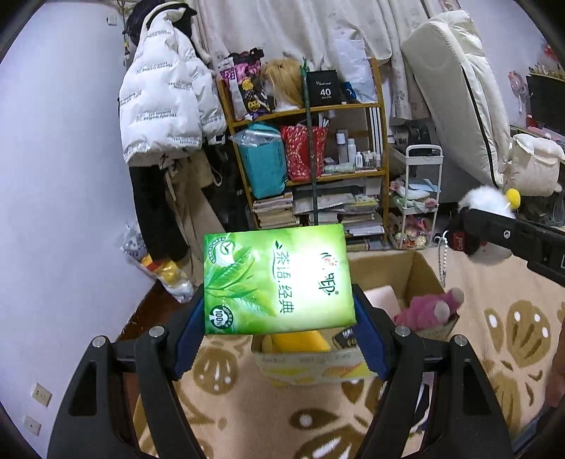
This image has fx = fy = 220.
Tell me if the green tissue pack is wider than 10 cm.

No

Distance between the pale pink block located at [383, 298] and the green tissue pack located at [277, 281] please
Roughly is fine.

27 cm

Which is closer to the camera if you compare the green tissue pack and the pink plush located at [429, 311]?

The green tissue pack

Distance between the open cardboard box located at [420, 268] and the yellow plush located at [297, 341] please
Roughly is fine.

21 cm

